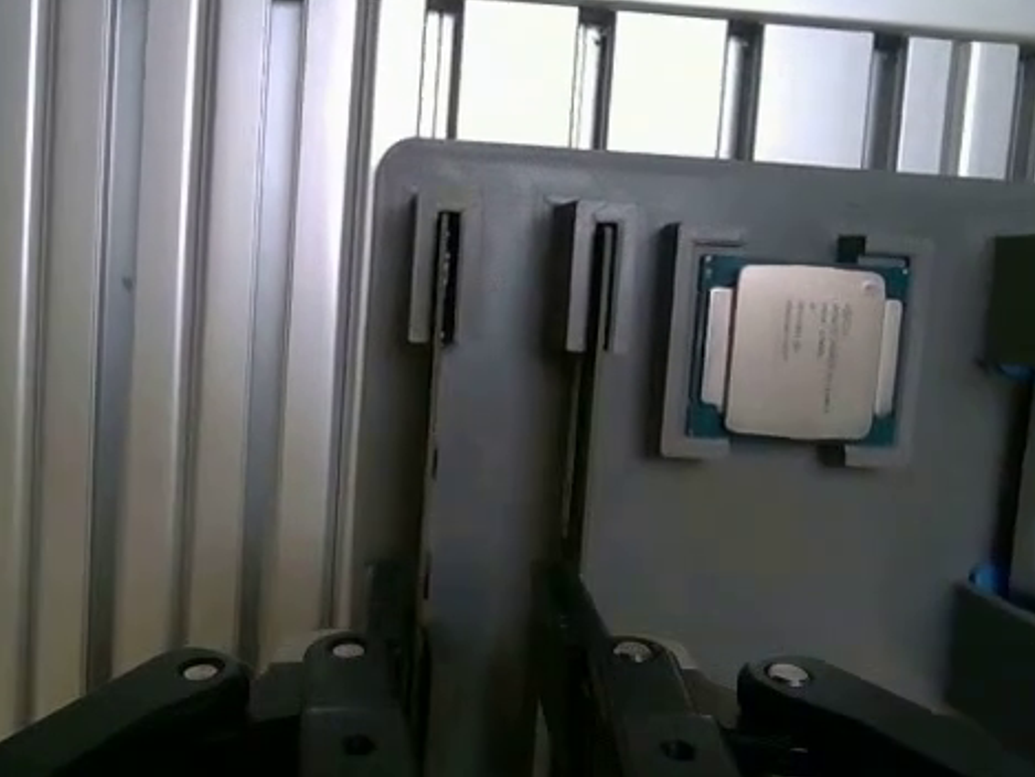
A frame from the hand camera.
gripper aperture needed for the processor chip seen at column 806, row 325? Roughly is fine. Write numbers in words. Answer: four centimetres
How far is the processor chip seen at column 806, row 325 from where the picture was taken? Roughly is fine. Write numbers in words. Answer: twenty-one centimetres
